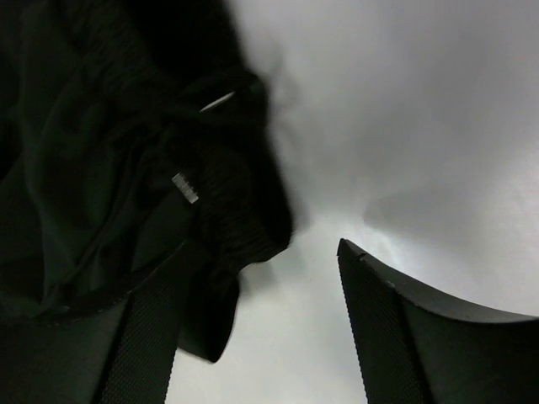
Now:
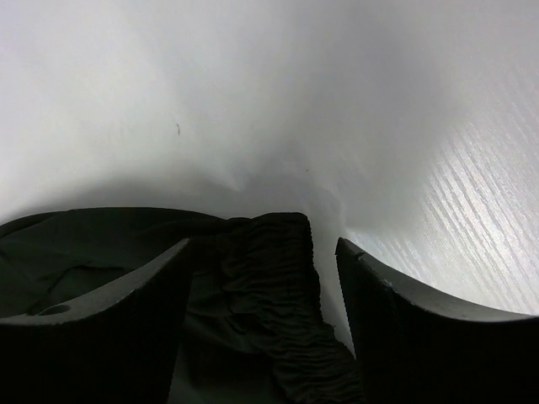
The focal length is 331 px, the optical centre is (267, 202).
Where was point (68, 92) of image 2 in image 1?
out of view
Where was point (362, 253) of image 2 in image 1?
on the gripper
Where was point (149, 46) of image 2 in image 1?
out of view
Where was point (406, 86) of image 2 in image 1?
out of view
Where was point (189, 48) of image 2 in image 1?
out of view
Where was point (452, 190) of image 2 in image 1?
out of view
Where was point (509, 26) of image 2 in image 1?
out of view
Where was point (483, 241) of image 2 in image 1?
out of view
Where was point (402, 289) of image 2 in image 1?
on the gripper
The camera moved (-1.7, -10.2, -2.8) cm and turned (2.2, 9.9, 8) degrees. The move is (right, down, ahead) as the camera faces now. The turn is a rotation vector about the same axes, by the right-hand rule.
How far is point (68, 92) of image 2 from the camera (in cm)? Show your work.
Match in image 1: out of view, so can't triangulate
Estimated depth ≈ 19.6 cm
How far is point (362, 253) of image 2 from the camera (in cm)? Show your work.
Match in image 1: it moves with the camera, so can't triangulate
Estimated depth ≈ 12.4 cm
